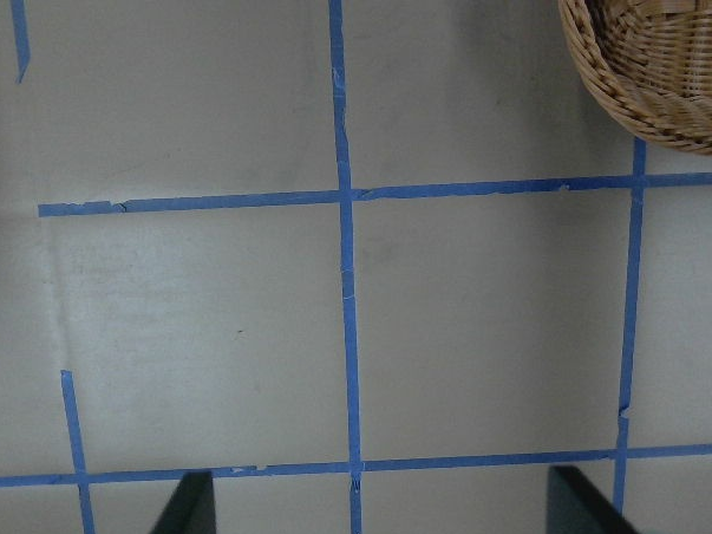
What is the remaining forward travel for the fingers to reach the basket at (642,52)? 26.8 centimetres.
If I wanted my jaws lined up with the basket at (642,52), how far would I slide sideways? 21.8 centimetres right.
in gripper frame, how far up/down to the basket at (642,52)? 20.8 centimetres up.
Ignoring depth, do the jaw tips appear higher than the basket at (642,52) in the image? No.
